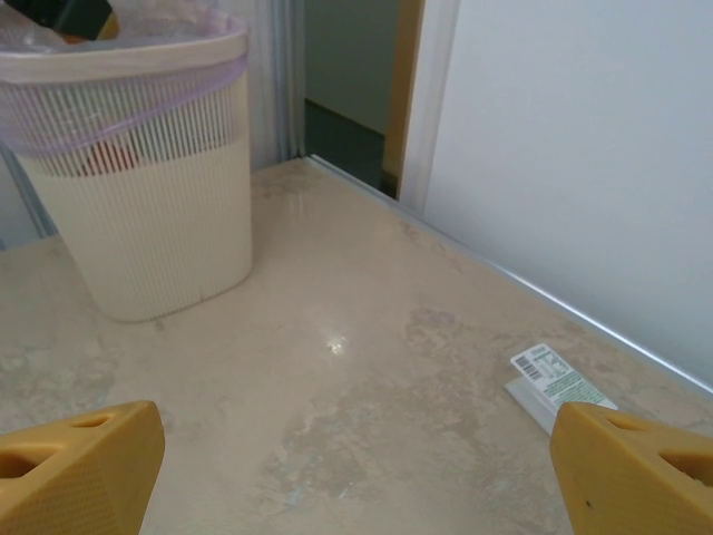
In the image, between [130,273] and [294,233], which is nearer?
[130,273]

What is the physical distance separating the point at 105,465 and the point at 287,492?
34.2 cm

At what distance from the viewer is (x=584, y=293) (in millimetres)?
639

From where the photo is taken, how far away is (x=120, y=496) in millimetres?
80

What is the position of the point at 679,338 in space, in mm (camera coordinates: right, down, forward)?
(419, 95, 561)

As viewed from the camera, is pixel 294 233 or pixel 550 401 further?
pixel 294 233

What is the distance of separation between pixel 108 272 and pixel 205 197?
130 millimetres

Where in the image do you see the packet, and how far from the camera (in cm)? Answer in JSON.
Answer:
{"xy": [564, 385], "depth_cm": 43.0}

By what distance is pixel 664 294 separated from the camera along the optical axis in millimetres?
555

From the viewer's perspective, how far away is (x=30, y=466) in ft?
0.24

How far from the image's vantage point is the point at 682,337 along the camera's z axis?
0.56m

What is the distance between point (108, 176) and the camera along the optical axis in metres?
0.39

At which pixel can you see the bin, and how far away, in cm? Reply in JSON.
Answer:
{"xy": [134, 223], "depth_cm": 43.2}

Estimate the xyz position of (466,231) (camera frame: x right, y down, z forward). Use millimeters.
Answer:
(199, -59, 776)

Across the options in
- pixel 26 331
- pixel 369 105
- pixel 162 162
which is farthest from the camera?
pixel 369 105

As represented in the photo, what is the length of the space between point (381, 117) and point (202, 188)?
2583 millimetres

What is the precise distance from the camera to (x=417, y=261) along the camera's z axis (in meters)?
0.64

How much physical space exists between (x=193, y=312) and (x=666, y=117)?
59.1 centimetres

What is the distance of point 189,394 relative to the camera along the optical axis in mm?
447
